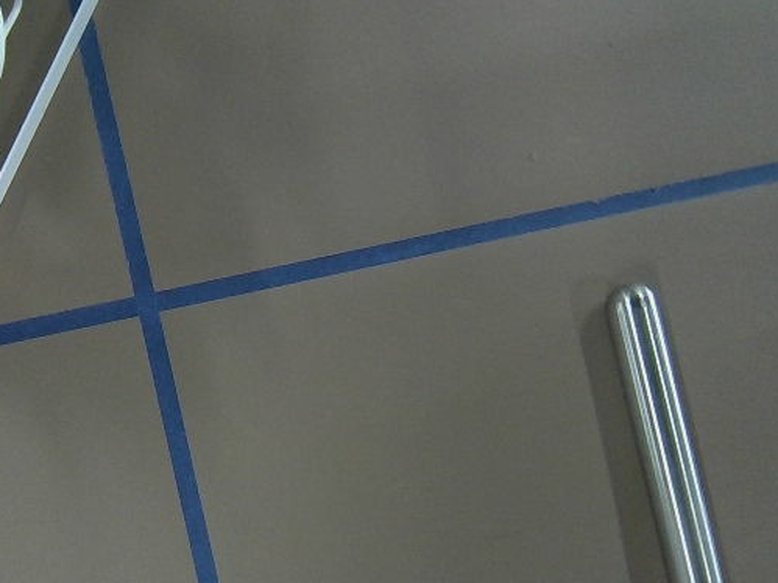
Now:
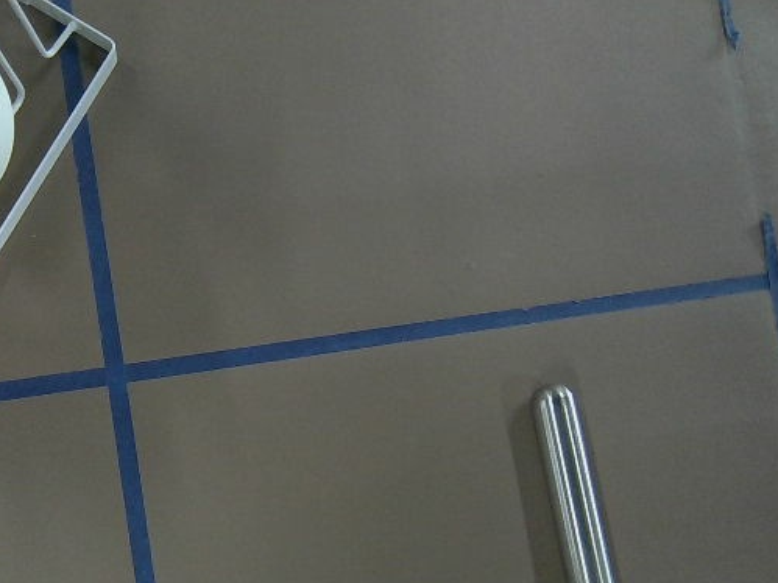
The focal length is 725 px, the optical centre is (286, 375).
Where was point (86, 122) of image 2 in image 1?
[93, 24]
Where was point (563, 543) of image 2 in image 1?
[645, 457]
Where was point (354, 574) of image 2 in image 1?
[416, 502]
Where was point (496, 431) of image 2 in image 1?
[567, 339]
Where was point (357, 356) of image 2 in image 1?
[408, 266]
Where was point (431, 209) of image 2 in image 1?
[484, 94]
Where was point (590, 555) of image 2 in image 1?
[676, 469]
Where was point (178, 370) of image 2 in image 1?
[213, 294]
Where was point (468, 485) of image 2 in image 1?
[537, 401]
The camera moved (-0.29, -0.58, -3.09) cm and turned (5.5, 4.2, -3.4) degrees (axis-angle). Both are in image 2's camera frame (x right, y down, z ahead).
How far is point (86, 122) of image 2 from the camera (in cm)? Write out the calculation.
Same point in image 1: (93, 24)
Lens distortion: small
Without the rotation = (93, 24) rotated by (-5.5, -4.2, 3.4) degrees = (63, 88)
Disparity in y = 88 − 122 = -34 px
Pixels from centre = 88 − 375 = -287 px
Depth = (focal length × move down − pixels from centre × move ahead) ÷ disparity = (725 × (-0.58) − (-287) × (-3.09)) ÷ (-34) = (-420.5 − 886.83) ÷ (-34) = -1307.33 ÷ (-34) = 38.5 cm
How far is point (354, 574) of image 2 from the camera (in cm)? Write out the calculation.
Same point in image 1: (416, 502)
Lens distortion: small
Without the rotation = (416, 502) rotated by (-5.5, -4.2, 3.4) degrees = (354, 580)
Disparity in y = 580 − 574 = 6 px, too small to triangulate
Depth ≈ 39.8 cm
